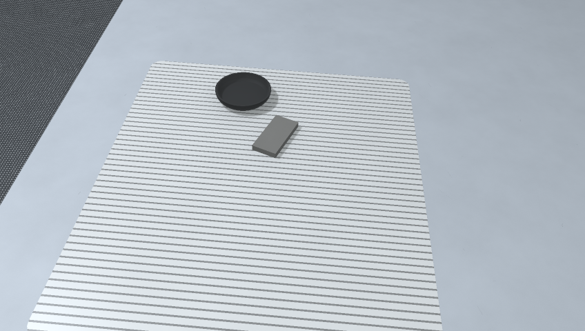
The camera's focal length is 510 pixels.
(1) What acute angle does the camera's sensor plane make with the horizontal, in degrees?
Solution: 45 deg
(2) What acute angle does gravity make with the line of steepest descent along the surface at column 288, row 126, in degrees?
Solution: 90 deg
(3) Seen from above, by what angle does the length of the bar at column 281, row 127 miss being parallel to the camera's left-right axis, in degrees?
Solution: 65 deg
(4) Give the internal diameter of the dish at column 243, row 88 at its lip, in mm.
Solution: 66 mm
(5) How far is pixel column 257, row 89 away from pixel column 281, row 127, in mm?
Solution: 84 mm
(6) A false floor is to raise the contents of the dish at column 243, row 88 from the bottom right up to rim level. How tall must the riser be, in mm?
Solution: 11 mm
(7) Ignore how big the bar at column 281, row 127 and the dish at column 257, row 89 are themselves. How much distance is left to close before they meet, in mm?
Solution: 24 mm
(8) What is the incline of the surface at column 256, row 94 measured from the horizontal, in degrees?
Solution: 0 deg
